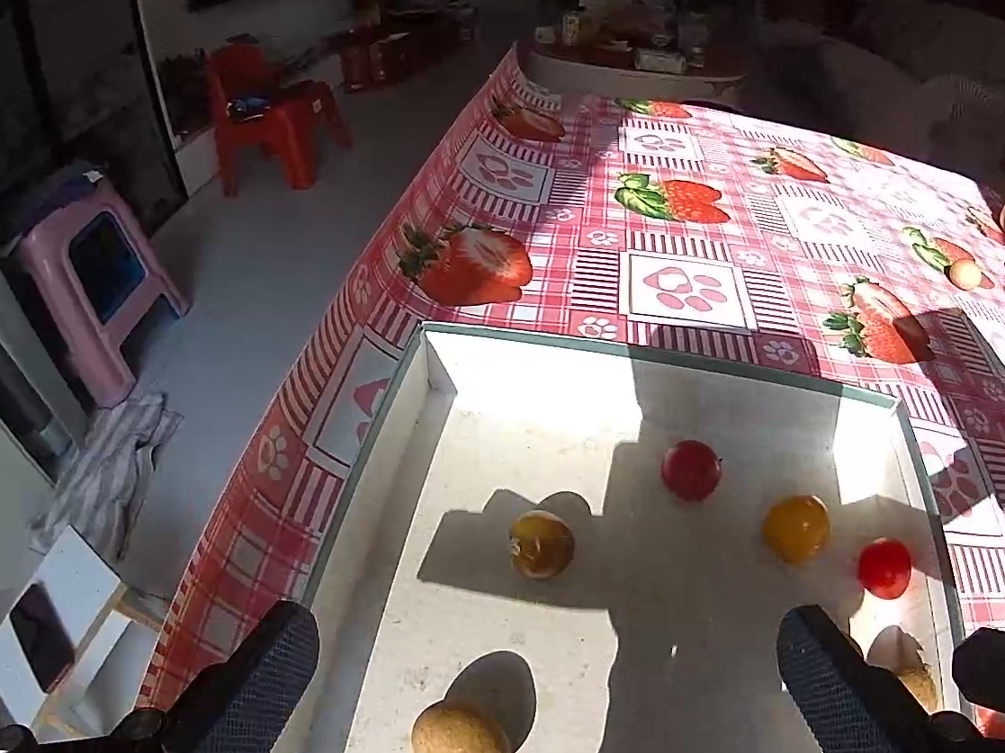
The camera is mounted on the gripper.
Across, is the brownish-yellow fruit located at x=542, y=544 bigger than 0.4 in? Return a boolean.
True

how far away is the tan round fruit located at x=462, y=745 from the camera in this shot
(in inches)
Somewhere near 5.0 in.

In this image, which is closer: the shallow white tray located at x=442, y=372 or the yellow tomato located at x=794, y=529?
Going with the yellow tomato.

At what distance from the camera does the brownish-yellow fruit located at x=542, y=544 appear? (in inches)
Around 6.9 in.

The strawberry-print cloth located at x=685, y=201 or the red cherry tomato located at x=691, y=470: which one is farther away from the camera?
Probably the strawberry-print cloth.

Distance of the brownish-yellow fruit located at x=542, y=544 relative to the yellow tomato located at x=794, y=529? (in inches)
About 3.5 in, straight-line.

